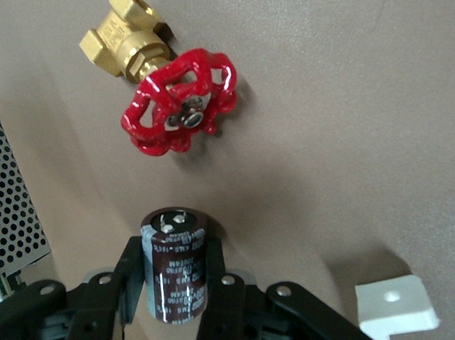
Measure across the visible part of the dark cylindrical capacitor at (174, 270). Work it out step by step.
Physical size ≈ 5.1 cm
Edges: (174, 207), (174, 323)
Apparent size = 323 - 207 = 116 px
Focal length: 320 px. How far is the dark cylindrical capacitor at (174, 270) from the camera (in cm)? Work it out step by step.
Depth = focal length · physical size / apparent size = 320 · 5.1 / 116 = 14.1 cm
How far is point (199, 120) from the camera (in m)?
0.129
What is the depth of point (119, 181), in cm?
17.7
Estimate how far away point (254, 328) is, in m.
0.107
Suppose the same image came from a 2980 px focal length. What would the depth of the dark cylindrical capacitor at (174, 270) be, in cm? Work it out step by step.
Depth = focal length · physical size / apparent size = 2980 · 5.1 / 116 = 131.0 cm
